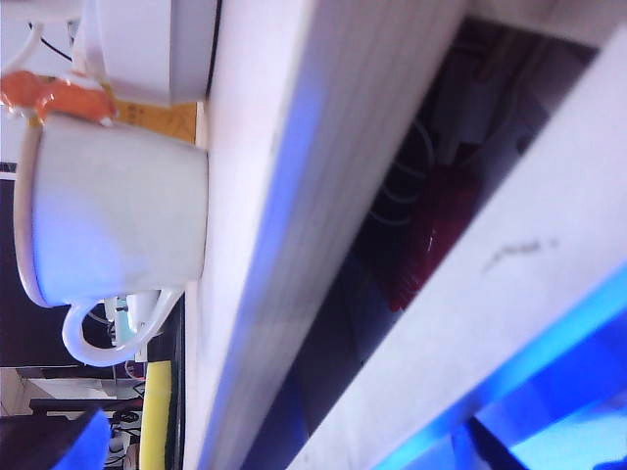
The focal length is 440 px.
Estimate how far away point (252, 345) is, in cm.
13.2
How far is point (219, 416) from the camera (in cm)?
17.4
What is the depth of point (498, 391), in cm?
7.1
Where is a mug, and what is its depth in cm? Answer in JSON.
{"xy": [110, 210], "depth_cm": 20.7}
